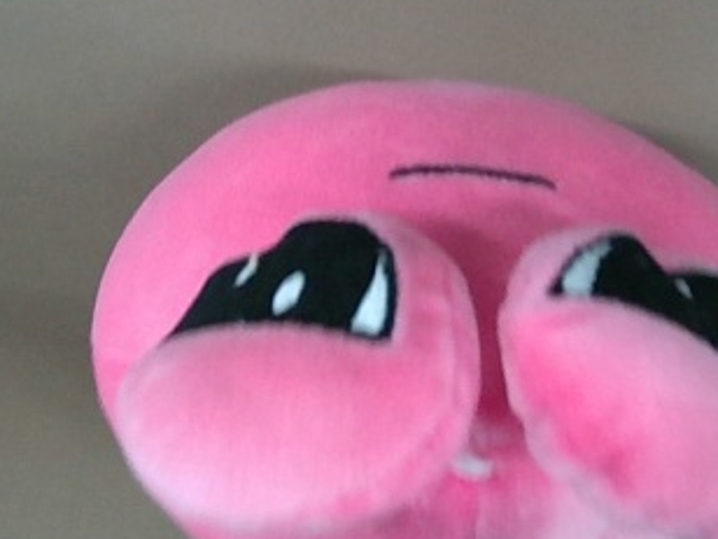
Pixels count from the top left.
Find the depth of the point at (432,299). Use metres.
Depth: 0.150 m.
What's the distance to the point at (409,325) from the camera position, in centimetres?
I'd estimate 14.4 cm.
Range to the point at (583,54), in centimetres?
28.2 cm.
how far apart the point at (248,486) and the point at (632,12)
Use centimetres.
Straight line: 21.0 cm.
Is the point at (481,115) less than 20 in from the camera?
Yep
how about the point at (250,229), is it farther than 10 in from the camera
Nope
